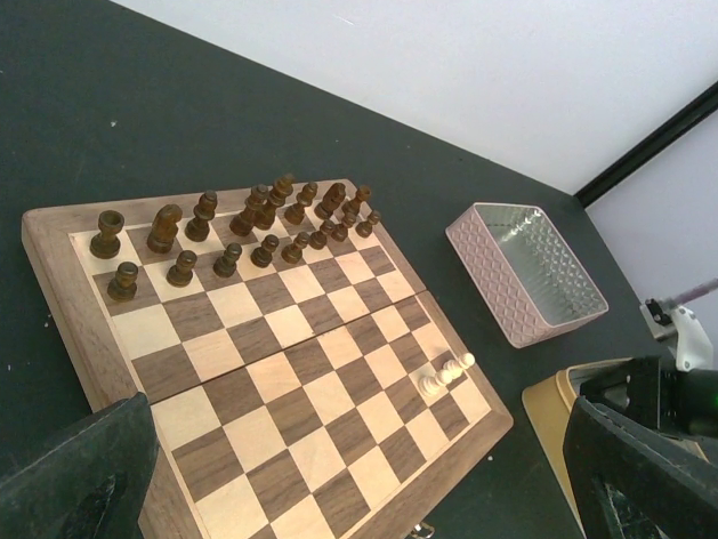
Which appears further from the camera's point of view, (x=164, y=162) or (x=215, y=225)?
(x=164, y=162)

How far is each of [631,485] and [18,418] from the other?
27.8 cm

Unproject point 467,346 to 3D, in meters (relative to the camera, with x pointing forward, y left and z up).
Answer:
(0.459, -0.111, -0.079)

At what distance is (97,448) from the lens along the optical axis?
7.6 centimetres

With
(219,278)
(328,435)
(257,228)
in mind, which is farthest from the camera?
(257,228)

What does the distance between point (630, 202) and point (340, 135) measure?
2.095 ft

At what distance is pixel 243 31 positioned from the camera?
1.809ft

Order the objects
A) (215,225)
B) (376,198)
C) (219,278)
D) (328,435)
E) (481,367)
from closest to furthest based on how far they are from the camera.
1. (328,435)
2. (219,278)
3. (215,225)
4. (481,367)
5. (376,198)

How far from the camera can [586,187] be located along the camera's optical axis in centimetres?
93.0

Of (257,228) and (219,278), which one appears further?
(257,228)

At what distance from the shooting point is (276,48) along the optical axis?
0.58m

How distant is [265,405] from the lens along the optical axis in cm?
28.1

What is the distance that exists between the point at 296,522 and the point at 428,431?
0.13m

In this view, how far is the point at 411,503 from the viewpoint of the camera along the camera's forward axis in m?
0.30

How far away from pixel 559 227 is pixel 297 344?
0.62 metres

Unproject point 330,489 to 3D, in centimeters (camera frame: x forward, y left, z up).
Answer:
(27.3, 1.8, -13.5)

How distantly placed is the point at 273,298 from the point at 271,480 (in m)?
0.12

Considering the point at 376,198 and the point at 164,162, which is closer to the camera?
the point at 164,162

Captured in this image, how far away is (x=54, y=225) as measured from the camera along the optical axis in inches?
10.75

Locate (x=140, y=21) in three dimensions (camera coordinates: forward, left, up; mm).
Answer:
(483, 237, 270)

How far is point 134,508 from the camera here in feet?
0.28

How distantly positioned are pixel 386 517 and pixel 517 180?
2.177 feet

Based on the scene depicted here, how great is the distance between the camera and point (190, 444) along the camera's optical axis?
9.64 inches
